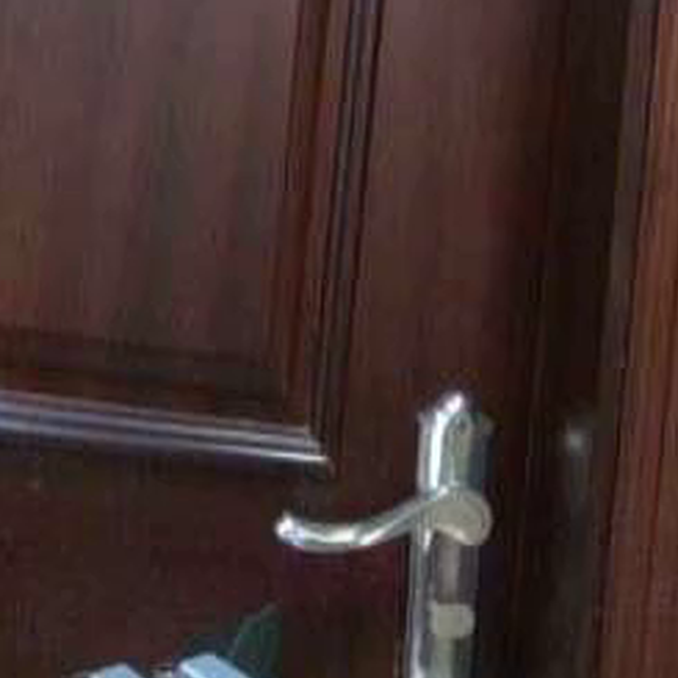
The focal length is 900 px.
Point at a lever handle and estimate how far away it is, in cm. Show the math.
Location: (452, 510)
Edges: (277, 524), (490, 514)
Size in the image = √((490 - 277)² + (524 - 514)²) = 213 px
Actual size ≈ 11.3 cm
Depth = focal length × actual size / size in the image = 900 × 11.3 / 213 = 47.7 cm
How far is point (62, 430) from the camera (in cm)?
47.6
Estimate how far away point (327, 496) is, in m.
0.512
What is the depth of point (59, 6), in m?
0.475
